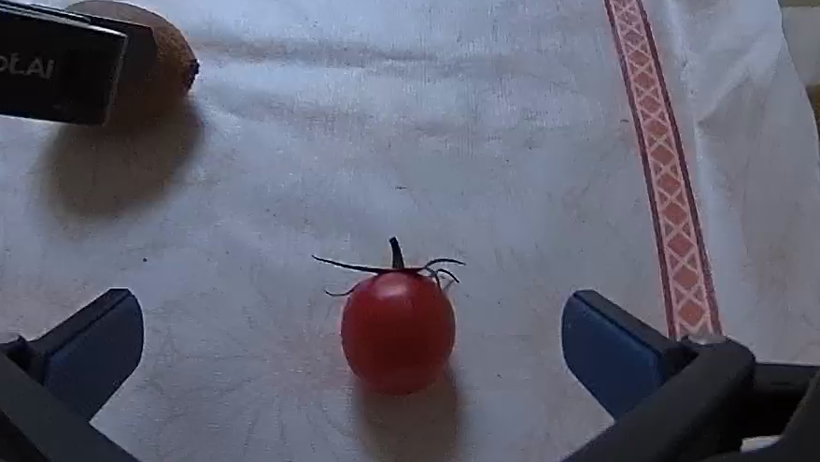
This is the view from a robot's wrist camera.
Would denying that the brown kiwi is to the left of the red tomato at x=396, y=315 be a mistake? Yes.
For a person standing opposite the camera and facing it, which side of the red tomato at x=396, y=315 is the brown kiwi on from their point of view, right or left? Right.
Which is nearer to bumping into the bottom border of the picture: the brown kiwi or the red tomato at x=396, y=315? The red tomato.
